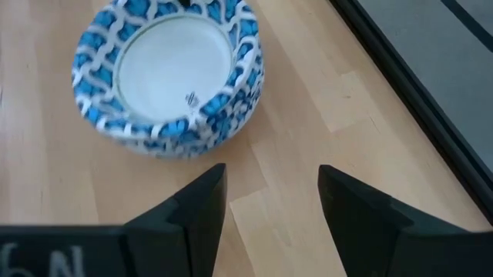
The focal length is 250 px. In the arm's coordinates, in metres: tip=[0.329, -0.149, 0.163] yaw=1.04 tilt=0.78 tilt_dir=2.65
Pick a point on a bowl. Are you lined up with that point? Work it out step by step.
Bowl: pixel (168, 65)
Spot straight below the gripper: (264, 222)
Error right in the image ≈ -0.098 m
Error up in the image ≈ 0.150 m
Image right, in the arm's axes = (cos(yaw), sin(yaw)) = (cos(1.04), sin(1.04)) = (0.506, 0.862)
Image up, in the arm's axes = (-sin(yaw), cos(yaw)) = (-0.862, 0.506)
Move = error right * image right + error up * image up = -0.098 * (0.506, 0.862) + 0.150 * (-0.862, 0.506) = (-0.179, -0.009) m
Target = tip + move = (0.329, -0.149) + (-0.179, -0.009) = (0.150, -0.158) m
Length of the move = sqrt((-0.179)^2 + (-0.009)^2) = 0.179 m
Lined up (within 0.02 m)? 0.179 >= 0.02, so no
